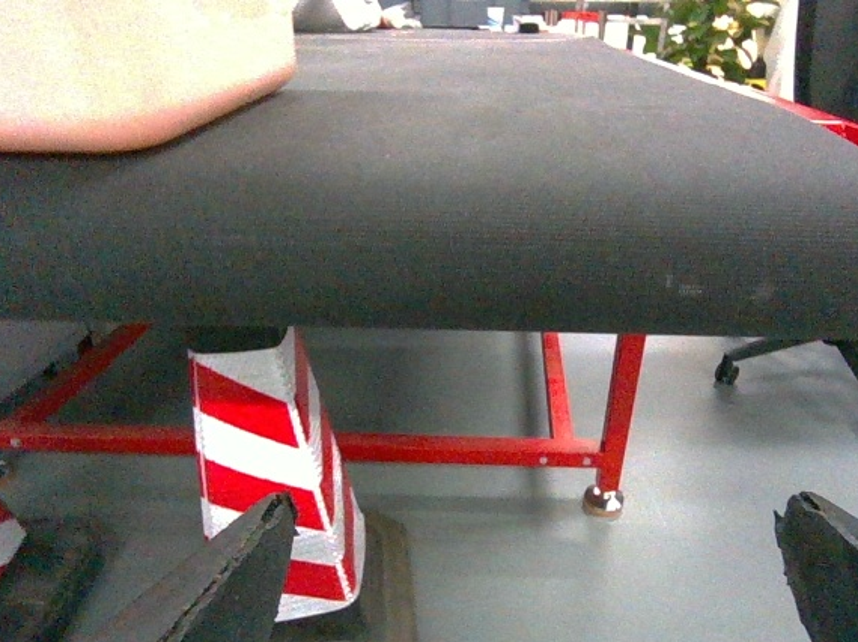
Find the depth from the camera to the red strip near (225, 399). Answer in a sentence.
The image puts the red strip near (225, 399) at a depth of 0.736 m.

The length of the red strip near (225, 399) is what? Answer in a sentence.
The longest measurement of the red strip near (225, 399) is around 0.130 m.

